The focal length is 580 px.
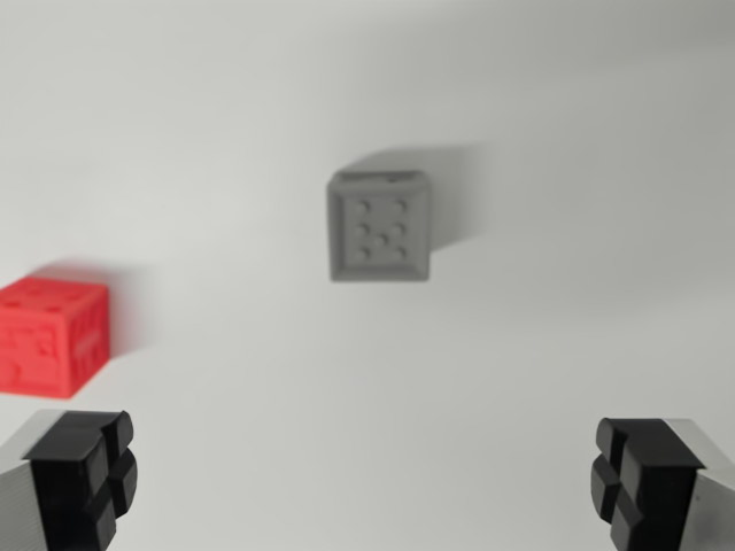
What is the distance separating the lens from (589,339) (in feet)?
1.247

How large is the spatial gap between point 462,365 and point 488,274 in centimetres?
6.4

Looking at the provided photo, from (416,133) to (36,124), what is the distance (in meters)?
0.225

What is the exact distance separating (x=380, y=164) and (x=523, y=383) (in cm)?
17.3

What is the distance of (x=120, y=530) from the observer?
0.427 metres

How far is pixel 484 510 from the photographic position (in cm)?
41.8

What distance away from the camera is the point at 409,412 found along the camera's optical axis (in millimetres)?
397

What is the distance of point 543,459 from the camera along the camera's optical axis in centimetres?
40.6

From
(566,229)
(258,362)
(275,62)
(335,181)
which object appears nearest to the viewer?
(335,181)

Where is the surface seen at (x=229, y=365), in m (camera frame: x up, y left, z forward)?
(-0.059, 0.099, 0.389)

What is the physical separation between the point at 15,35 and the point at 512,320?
340mm

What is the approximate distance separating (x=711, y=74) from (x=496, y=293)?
0.175 metres

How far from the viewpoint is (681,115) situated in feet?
1.119

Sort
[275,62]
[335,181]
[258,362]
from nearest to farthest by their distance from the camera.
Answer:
1. [335,181]
2. [275,62]
3. [258,362]

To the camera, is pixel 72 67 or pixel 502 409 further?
pixel 502 409

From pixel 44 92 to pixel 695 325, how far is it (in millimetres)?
423

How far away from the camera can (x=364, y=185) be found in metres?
0.306

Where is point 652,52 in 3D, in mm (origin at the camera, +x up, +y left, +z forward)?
(128, -156, 332)

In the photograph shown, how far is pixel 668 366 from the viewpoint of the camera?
38.5 cm

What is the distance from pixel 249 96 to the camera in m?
0.341

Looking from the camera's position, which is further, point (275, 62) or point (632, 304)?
point (632, 304)

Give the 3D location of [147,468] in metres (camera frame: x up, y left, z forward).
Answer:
(-0.135, 0.161, 0.412)
